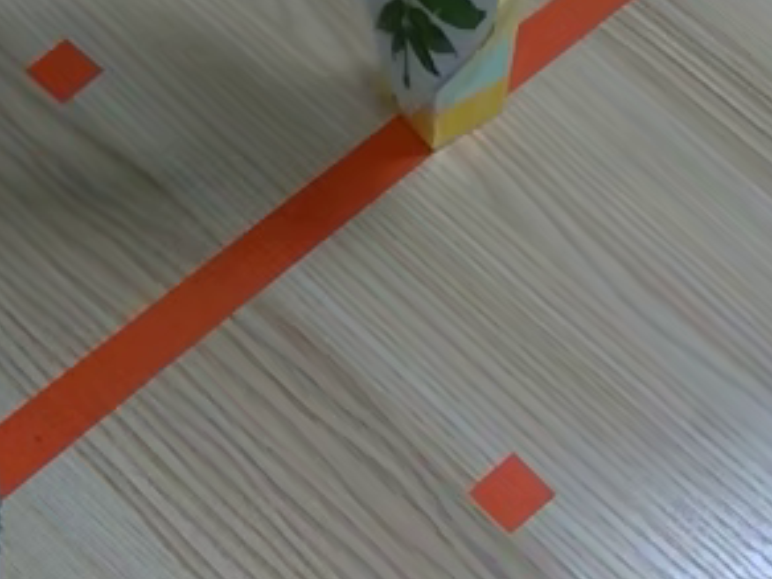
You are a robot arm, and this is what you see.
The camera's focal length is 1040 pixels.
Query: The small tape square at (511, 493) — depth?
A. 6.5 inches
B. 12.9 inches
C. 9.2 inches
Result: B
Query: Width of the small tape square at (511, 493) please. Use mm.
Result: 21 millimetres.
